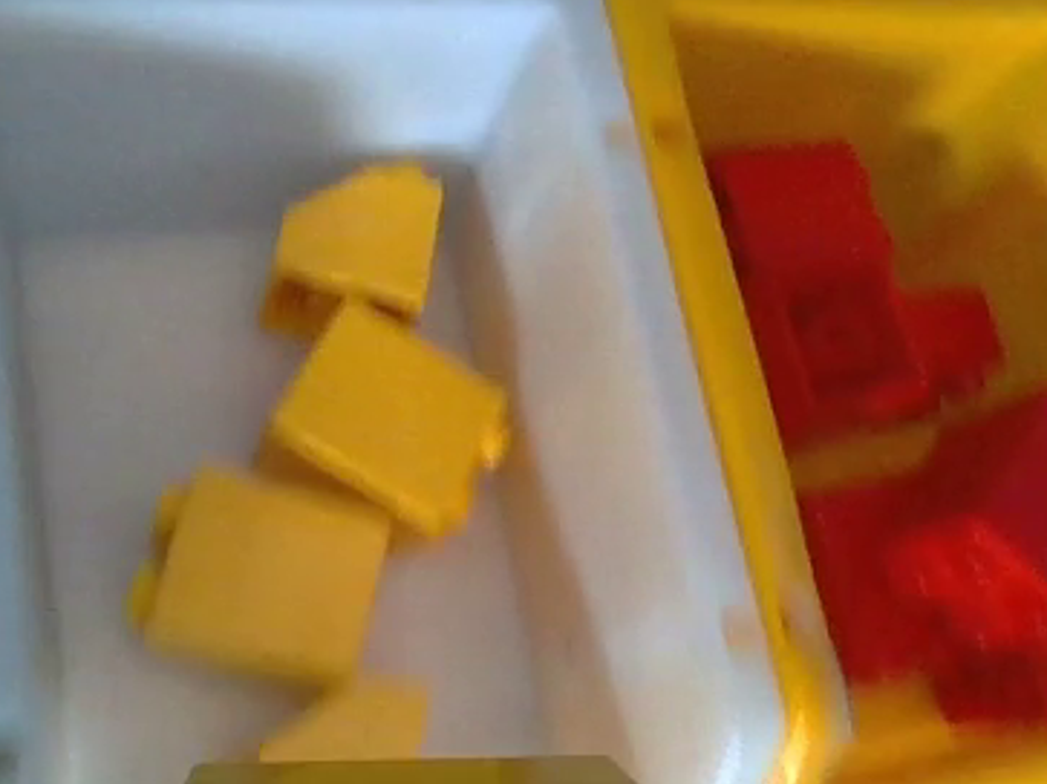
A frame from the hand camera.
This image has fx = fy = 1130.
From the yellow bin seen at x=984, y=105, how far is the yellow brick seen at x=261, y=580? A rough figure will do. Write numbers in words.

twenty centimetres

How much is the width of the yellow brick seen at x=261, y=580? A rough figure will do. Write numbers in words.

four centimetres

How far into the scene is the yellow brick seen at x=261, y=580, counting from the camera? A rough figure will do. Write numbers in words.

twenty-one centimetres

